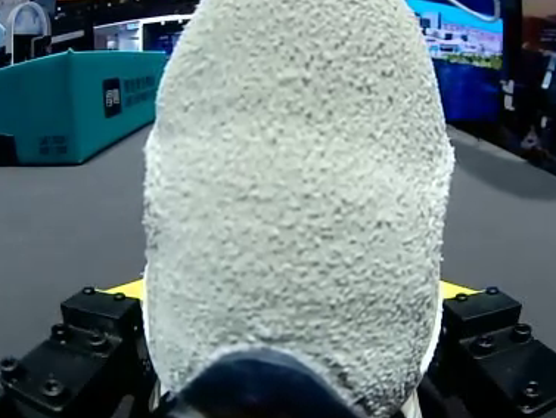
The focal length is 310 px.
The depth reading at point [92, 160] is 35.5 centimeters.
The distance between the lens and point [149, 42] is 432.4 centimeters.
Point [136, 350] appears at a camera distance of 7.7 centimeters.
